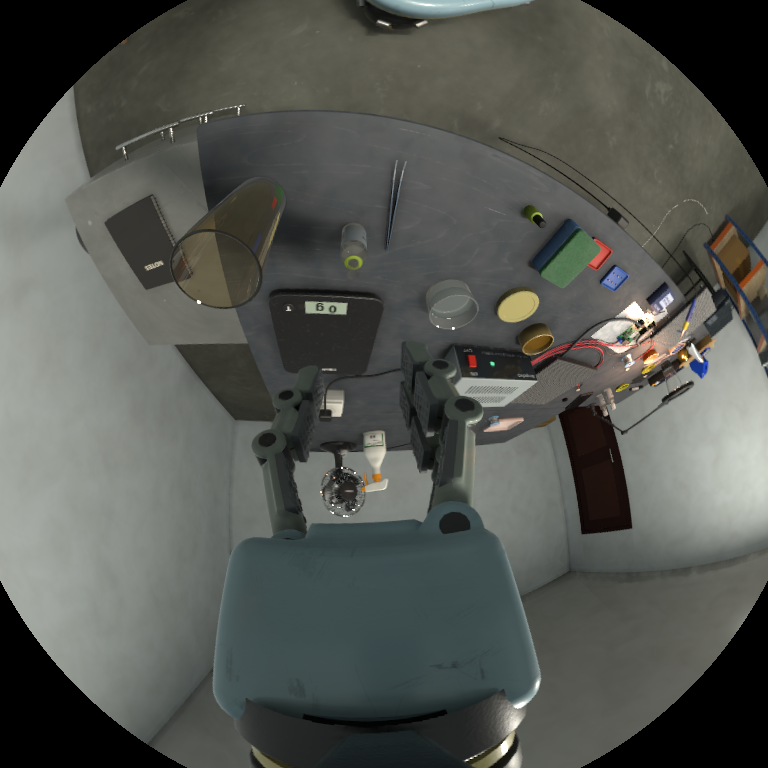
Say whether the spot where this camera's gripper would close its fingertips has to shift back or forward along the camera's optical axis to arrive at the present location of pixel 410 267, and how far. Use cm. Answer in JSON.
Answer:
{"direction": "forward", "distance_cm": 17.9}

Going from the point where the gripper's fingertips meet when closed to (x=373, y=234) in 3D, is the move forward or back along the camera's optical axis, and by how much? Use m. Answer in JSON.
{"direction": "forward", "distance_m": 0.129}

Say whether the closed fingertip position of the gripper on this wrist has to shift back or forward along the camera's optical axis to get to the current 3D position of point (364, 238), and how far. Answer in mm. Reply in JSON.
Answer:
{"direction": "forward", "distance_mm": 103}

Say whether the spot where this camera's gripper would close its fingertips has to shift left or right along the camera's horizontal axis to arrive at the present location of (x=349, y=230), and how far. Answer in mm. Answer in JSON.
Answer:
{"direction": "left", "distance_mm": 25}

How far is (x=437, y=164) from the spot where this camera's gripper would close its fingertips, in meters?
0.240

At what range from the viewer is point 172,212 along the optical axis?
285 millimetres

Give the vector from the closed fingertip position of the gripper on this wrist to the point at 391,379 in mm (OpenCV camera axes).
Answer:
(30, -11, 463)

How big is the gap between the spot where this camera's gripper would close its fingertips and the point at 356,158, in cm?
22.6

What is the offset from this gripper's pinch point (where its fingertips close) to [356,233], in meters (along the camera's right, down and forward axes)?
(-0.017, -0.160, 0.098)

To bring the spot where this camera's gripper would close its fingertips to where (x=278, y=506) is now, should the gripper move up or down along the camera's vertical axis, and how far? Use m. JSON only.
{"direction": "down", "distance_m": 0.039}

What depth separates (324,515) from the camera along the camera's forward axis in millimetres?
2587

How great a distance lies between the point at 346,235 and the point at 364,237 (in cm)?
2.0

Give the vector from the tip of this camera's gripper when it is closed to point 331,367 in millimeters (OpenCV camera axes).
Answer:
(-91, -33, 360)

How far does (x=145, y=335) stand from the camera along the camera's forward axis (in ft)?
1.792

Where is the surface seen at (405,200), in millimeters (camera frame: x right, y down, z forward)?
(24, -201, 235)

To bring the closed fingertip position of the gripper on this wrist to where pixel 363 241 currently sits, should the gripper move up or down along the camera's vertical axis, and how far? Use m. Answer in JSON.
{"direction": "up", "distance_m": 0.149}

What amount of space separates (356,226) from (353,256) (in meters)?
0.054

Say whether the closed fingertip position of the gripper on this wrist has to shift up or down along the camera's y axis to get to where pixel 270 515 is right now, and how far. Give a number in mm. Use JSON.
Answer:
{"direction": "down", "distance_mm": 44}

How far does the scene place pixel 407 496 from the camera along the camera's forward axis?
2.867 m
